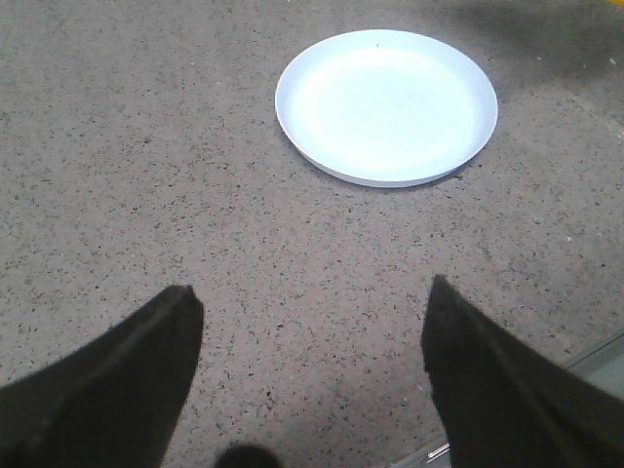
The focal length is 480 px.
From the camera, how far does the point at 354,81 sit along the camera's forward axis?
43.7 cm

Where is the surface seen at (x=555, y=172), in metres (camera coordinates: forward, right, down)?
(0.378, 0.190, -0.032)

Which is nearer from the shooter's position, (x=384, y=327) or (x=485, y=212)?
(x=384, y=327)

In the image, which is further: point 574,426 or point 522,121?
point 522,121

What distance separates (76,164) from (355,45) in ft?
0.880

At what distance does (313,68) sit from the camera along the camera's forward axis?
43.7 cm

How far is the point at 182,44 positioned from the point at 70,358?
1.489 ft

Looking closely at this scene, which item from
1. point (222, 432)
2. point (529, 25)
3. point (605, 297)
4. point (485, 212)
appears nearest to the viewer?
point (222, 432)

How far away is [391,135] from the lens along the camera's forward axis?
1.302 feet

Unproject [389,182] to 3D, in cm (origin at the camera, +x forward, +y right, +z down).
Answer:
(35.7, 5.7, -2.2)

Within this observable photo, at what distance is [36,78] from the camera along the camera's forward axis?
452 millimetres

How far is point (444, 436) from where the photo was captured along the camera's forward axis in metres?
0.271

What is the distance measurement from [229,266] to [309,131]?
0.449 ft

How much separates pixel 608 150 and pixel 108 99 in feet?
1.404

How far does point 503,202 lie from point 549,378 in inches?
12.06

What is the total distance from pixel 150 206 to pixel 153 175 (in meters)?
0.030

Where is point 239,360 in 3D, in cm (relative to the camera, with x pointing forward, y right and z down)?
(29.6, -4.5, 9.1)

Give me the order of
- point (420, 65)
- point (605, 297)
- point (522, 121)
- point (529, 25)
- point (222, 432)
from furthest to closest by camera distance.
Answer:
point (529, 25) → point (420, 65) → point (522, 121) → point (605, 297) → point (222, 432)

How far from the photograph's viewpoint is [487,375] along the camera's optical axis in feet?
0.283

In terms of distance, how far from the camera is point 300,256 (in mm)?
337

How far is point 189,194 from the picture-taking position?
0.370m

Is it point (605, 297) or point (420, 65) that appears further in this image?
point (420, 65)

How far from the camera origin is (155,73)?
17.86 inches
